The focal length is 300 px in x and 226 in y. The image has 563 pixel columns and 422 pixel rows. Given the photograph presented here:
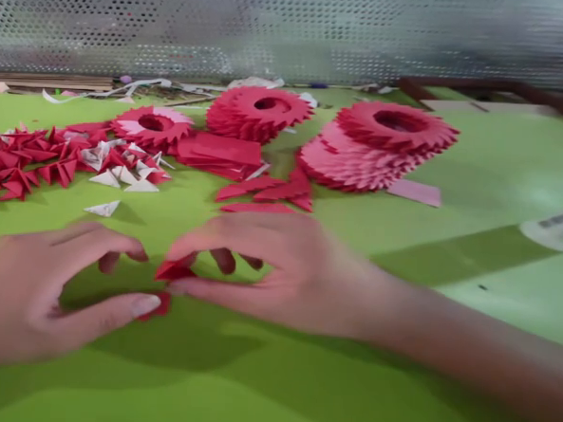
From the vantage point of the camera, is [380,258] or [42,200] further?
[380,258]

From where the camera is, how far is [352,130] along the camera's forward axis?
13.54 inches

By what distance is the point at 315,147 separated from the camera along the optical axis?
1.270 ft

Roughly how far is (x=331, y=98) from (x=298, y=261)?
51.7 cm

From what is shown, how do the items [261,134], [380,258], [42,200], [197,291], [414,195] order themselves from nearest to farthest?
[197,291] < [42,200] < [380,258] < [261,134] < [414,195]

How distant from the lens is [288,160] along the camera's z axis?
411 millimetres

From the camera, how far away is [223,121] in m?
0.368

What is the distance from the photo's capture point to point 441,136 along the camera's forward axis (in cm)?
36.1

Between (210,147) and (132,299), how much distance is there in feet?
0.815

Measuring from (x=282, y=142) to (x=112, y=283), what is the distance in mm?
318

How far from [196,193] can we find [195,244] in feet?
0.496

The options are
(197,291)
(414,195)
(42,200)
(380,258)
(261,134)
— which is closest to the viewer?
(197,291)

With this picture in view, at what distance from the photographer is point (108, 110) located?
0.361 m

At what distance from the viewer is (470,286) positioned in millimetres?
365

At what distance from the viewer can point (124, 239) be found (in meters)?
0.178

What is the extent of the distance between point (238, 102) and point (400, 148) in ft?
0.536

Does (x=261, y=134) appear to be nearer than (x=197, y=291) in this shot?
No

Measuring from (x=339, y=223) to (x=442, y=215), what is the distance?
0.385 feet

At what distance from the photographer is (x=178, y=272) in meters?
0.194

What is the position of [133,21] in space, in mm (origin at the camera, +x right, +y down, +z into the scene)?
(-279, -559, 551)

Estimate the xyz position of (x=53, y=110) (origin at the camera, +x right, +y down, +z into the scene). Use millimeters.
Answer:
(-276, -175, 311)

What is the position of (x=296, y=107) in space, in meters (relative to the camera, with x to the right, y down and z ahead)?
(0.022, -0.157, 0.386)
